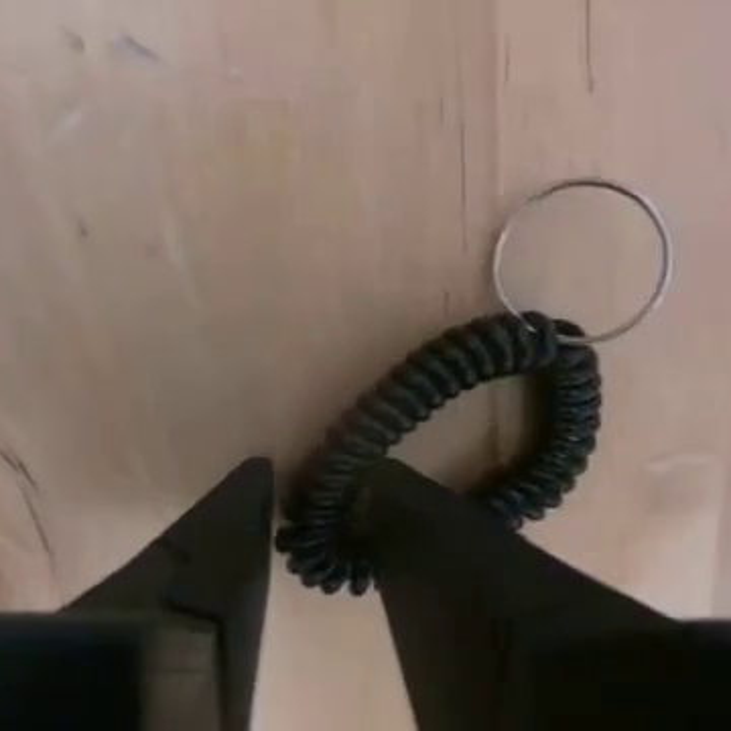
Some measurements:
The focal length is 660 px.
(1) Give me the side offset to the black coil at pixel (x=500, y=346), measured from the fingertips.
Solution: Probably 2.3 centimeters to the right.
